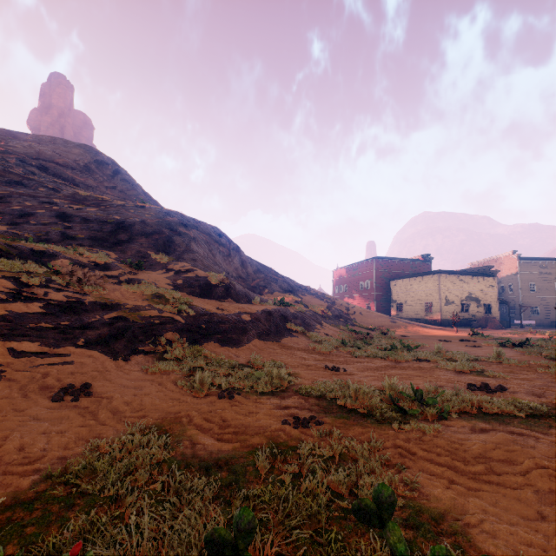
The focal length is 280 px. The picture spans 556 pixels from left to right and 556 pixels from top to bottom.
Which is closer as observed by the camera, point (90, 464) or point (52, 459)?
point (90, 464)

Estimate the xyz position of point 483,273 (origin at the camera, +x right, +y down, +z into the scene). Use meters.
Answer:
(30.62, -0.71, 41.44)

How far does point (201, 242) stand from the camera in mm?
21938

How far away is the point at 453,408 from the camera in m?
4.46

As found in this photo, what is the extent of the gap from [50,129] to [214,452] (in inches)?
3683

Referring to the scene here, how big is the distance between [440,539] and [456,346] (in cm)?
1445

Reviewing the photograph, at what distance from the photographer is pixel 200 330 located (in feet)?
28.6

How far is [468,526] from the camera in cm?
207

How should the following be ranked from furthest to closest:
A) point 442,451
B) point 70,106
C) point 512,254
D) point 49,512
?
point 70,106, point 512,254, point 442,451, point 49,512

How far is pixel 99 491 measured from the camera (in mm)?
2334

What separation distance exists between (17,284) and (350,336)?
14070mm

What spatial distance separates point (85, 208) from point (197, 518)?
67.6 feet

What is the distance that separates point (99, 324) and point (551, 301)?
6356cm

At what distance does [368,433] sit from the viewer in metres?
3.55

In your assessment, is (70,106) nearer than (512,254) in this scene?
No

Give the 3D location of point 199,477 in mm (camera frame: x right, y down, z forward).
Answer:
(-734, 1862, 2596)

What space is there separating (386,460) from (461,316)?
42.0m

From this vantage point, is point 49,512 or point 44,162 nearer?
point 49,512

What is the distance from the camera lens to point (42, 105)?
6944 centimetres

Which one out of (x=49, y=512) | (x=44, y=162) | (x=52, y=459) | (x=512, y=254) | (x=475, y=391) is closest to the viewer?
(x=49, y=512)

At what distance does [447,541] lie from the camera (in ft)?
6.25

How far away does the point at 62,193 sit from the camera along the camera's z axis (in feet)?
62.9

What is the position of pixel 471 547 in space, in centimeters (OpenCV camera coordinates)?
(130, 182, 187)
